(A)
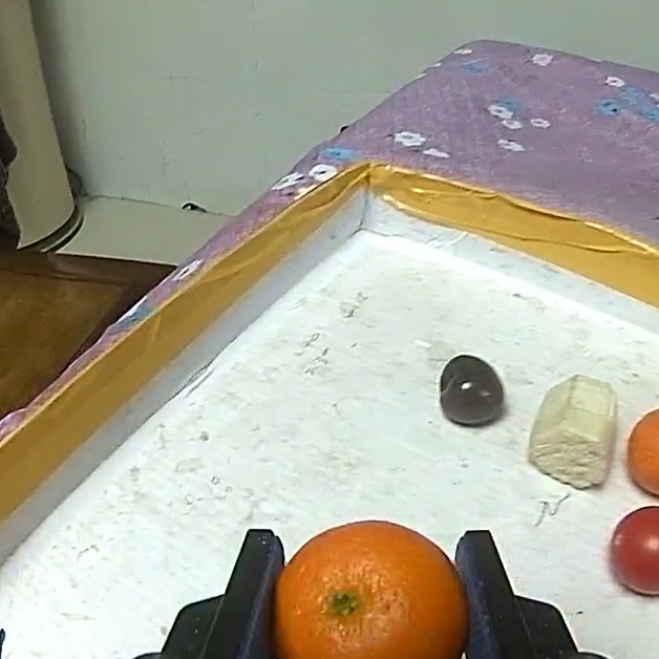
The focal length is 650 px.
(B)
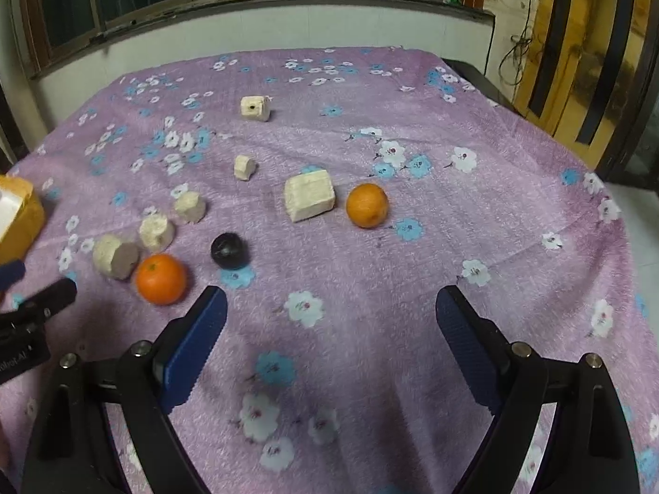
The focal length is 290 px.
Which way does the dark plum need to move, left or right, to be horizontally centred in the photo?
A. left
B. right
B

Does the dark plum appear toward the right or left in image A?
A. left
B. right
B

